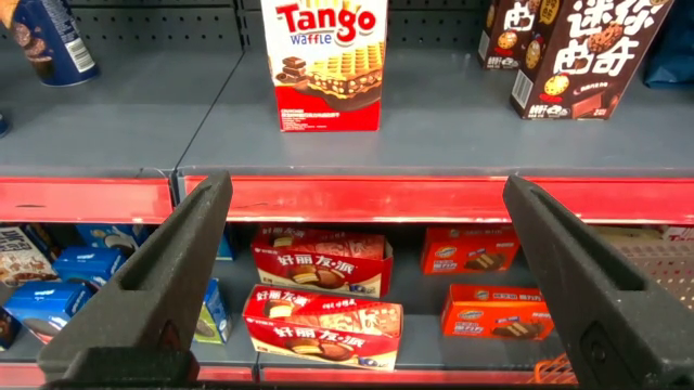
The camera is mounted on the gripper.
does pixel 573,322 sit closer to the lens than pixel 415,140 does
(yes/no)

yes

From the viewpoint of this shot, is pixel 219,42 under 0.2 metres away? (yes/no)

no

Tell me whether pixel 29,154 is closer to the camera than pixel 287,35. (yes/no)

no

